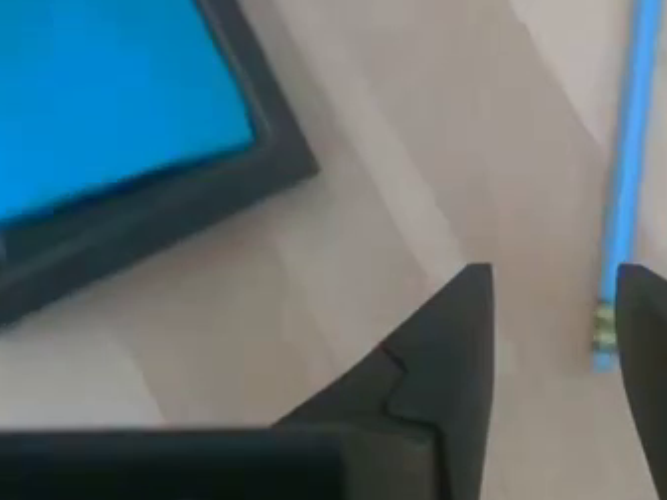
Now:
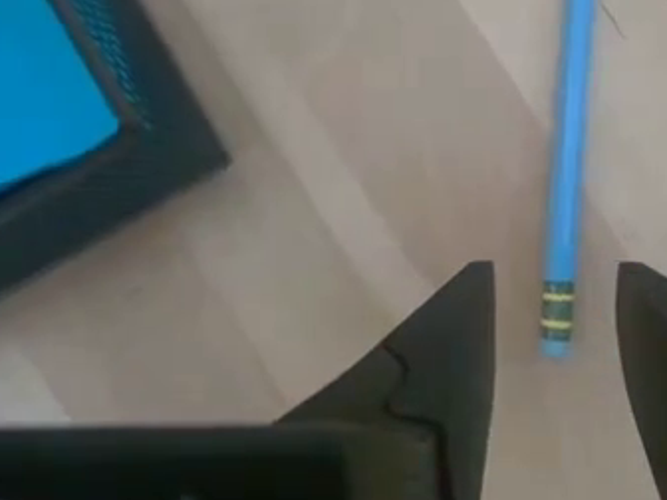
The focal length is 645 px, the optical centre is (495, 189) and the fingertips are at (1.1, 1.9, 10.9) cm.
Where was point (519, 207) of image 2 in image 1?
[578, 224]
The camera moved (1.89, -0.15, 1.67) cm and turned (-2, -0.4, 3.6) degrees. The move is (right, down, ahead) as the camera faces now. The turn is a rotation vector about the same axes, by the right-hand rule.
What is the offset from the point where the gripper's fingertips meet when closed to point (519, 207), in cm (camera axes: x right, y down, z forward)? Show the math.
Match in image 1: (578, 224)
Lens distortion: small
Corrected for the turn = (578, 224) rotated by (2, 0.4, -3.6) degrees = (584, 196)
Disparity in x = 584 - 519 = 65 px
Pixels from centre = 584 - 495 = 89 px
Depth = (focal length × move right - pixels from centre × move ahead) / disparity = (645 × 1.89 - 89 × 1.67) / 65 = (1219.05 - 148.63) / 65 = 1070.42 / 65 = 16.5 cm
Right of the camera = (x - centre x) × depth / focal length = (519 - 495) × 16.5 / 645 = 0.6 cm
Down from the camera = (y - centre y) × depth / focal length = (207 - 189) × 16.5 / 645 = 0.5 cm
Offset = (right, down, depth) - fingertips = (0.6, 0.5, 16.5) - (1.1, 1.9, 10.9) = (-0.5, -1.4, 5.6) cm
If I closed now, would that point be between the fingertips? no
